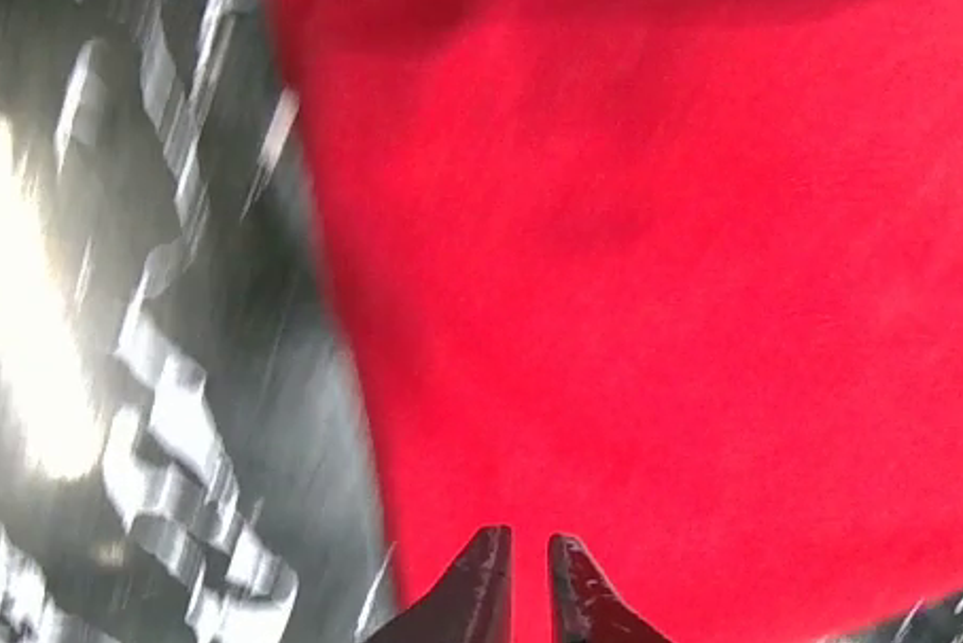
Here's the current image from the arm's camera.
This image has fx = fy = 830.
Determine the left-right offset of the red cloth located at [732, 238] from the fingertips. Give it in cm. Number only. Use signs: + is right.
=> 5.2
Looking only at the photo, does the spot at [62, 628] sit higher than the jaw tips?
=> no
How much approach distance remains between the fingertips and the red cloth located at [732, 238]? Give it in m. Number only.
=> 0.101
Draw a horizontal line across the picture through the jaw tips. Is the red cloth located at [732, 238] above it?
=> yes
